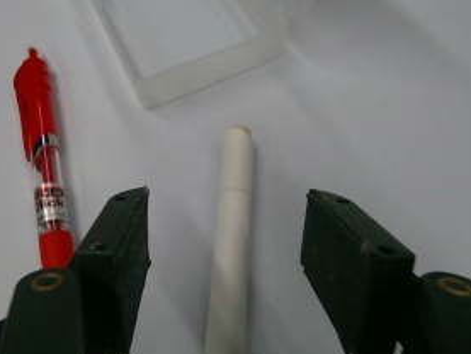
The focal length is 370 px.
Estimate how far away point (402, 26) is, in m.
0.176
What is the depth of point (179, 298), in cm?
13.3
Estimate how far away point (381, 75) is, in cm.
16.5
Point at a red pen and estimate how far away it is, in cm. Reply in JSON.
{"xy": [31, 82], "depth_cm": 16.3}
